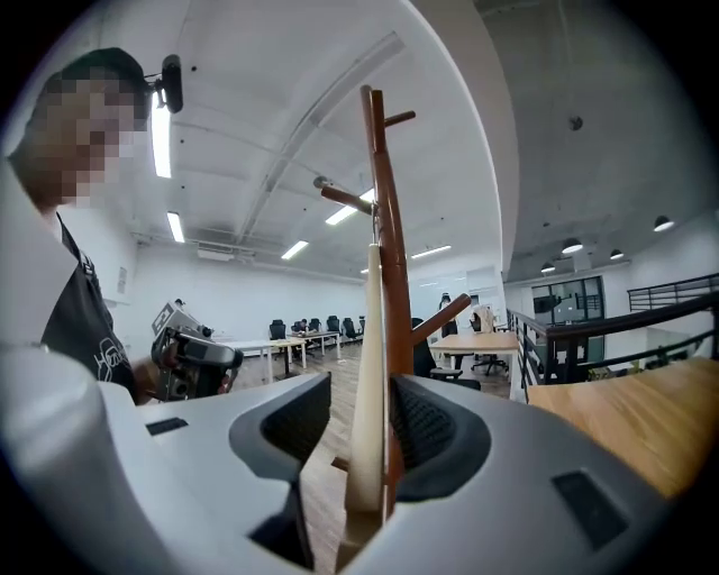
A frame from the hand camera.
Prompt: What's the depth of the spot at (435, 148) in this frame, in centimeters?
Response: Looks like 203.7 centimeters.

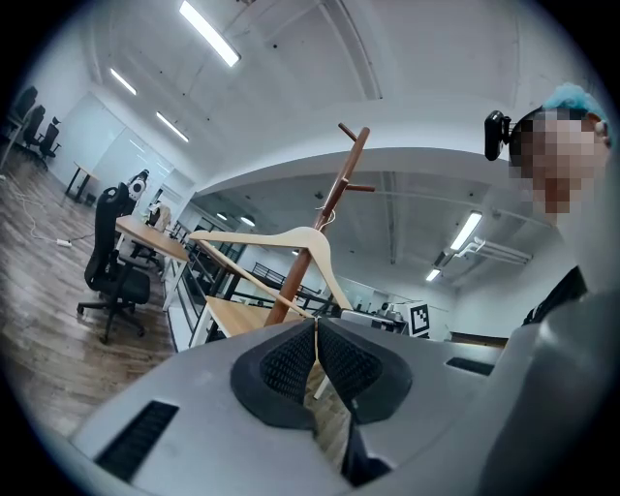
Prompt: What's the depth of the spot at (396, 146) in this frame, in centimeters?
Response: Looks like 77.3 centimeters.

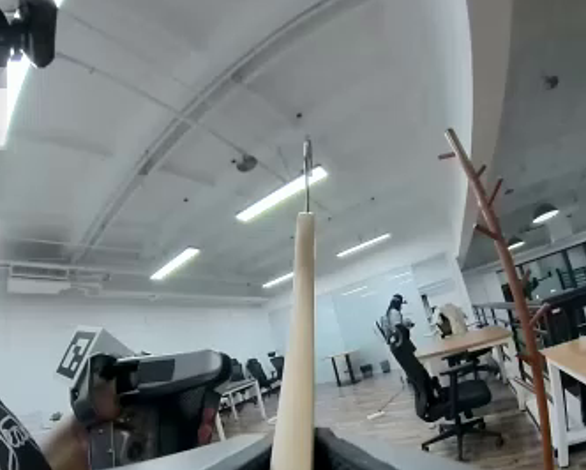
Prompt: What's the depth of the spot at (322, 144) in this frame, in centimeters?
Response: Looks like 351.8 centimeters.

